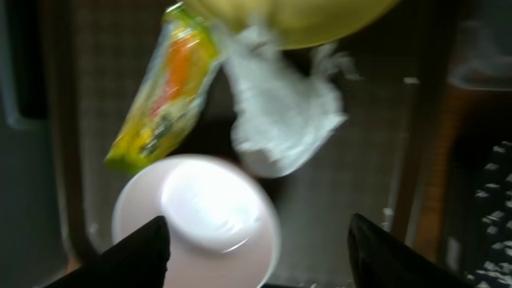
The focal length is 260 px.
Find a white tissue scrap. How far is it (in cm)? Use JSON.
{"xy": [289, 104], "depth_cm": 17.4}
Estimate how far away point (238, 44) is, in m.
0.167
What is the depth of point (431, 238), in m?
0.213
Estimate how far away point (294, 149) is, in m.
0.192
